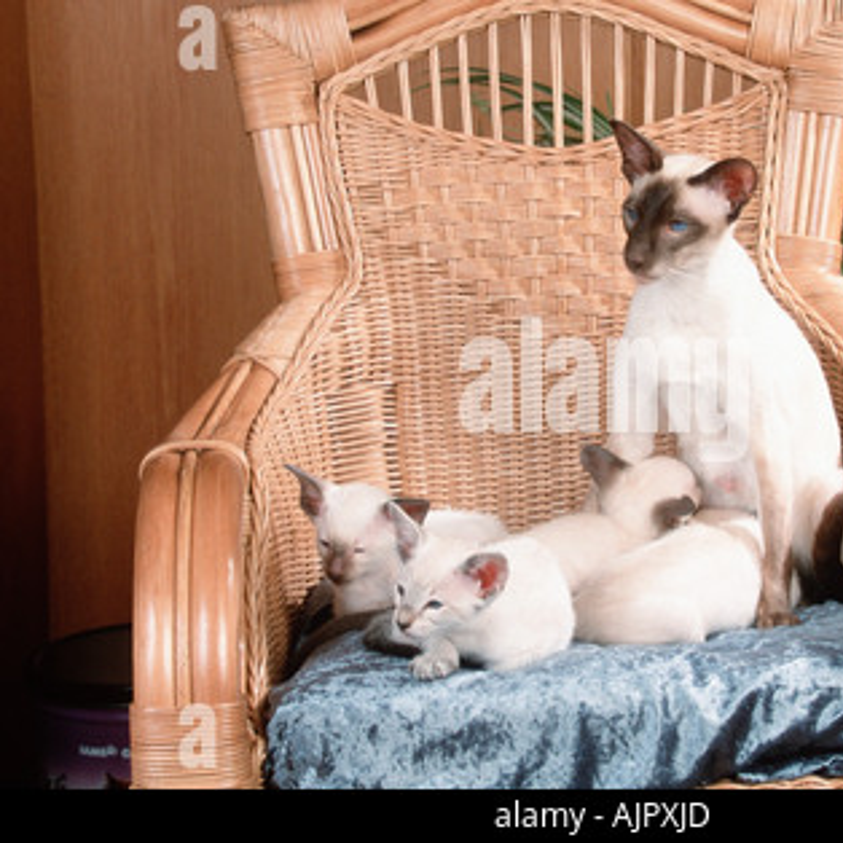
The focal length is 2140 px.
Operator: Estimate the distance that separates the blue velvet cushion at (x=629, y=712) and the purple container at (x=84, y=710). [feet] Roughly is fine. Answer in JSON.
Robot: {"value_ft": 2}
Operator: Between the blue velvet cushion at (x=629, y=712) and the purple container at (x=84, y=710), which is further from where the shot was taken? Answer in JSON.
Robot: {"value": "purple container"}
